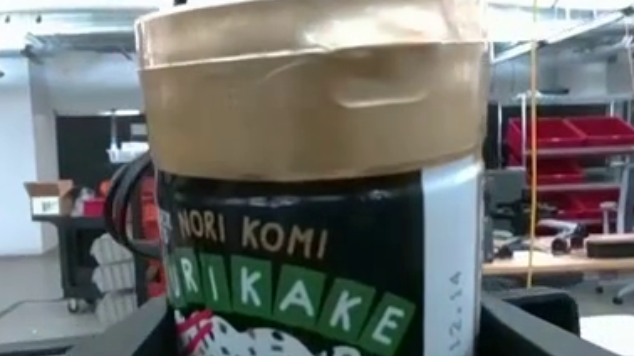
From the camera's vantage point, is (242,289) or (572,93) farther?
(572,93)

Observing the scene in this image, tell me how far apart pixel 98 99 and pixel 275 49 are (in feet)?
18.244

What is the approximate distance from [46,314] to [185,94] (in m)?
4.218

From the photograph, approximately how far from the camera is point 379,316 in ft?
0.249

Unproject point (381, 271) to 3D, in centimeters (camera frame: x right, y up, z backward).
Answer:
(0.9, -1.3, -7.5)

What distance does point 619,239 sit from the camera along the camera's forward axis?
92.23 inches

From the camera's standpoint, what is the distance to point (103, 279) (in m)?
2.668

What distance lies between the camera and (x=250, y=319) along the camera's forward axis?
0.077m

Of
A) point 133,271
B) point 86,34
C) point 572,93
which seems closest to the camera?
point 133,271

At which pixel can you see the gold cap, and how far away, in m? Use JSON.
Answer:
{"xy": [314, 81], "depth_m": 0.070}

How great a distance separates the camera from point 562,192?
4.593 m

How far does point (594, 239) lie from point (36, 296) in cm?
389.1

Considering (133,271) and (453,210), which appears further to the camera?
(133,271)

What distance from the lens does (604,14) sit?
16.064ft

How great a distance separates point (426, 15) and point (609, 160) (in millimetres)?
5191

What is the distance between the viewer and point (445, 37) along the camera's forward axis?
7.5 cm

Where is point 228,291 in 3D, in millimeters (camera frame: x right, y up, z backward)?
(-13, -17, -77)

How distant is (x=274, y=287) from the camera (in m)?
0.075
